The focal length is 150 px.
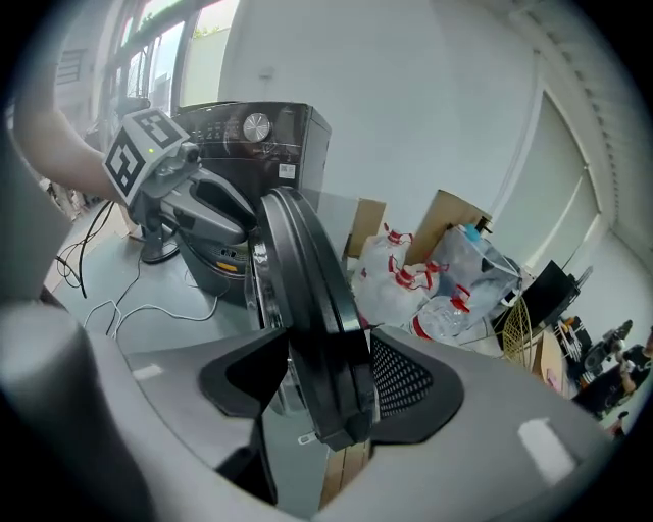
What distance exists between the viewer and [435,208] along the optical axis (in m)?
0.96

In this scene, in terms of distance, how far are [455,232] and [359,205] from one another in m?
0.72

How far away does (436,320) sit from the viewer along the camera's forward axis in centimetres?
73.2

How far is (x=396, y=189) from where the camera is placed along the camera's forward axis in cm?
94.5

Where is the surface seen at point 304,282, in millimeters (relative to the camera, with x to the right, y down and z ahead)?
(-14, 16, 94)

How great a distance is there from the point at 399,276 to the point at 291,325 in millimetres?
563

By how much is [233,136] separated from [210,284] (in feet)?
2.32

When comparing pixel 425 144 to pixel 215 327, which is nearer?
pixel 215 327

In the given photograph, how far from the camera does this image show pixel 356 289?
1.00 metres

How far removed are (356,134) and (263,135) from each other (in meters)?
0.77

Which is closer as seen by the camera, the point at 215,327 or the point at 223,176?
the point at 223,176

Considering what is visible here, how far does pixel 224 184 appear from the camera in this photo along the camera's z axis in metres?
0.18

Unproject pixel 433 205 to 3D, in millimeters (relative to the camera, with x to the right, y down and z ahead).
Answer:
(764, -372, 956)

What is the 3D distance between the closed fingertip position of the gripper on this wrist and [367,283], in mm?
610

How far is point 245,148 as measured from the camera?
29.2cm

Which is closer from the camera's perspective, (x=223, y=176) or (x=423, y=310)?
(x=223, y=176)

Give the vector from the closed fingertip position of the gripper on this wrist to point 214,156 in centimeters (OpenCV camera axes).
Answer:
(-28.1, -31.1, 19.4)

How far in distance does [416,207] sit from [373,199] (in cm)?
32.5

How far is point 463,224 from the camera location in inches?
37.25

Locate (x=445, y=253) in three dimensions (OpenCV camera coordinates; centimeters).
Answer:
(85.7, -2.5, 96.1)

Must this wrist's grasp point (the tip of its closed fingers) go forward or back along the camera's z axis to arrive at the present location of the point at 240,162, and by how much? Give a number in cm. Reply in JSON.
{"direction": "forward", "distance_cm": 20.7}

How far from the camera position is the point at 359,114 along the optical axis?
0.70 metres

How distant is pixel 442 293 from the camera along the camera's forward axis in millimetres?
873

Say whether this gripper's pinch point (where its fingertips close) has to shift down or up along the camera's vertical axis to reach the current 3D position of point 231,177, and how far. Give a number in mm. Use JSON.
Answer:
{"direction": "up", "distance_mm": 260}

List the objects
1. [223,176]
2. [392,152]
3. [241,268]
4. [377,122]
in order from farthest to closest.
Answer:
1. [392,152]
2. [377,122]
3. [241,268]
4. [223,176]

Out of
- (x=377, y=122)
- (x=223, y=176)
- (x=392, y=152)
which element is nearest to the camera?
(x=223, y=176)

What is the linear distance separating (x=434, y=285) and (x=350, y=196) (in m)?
0.81
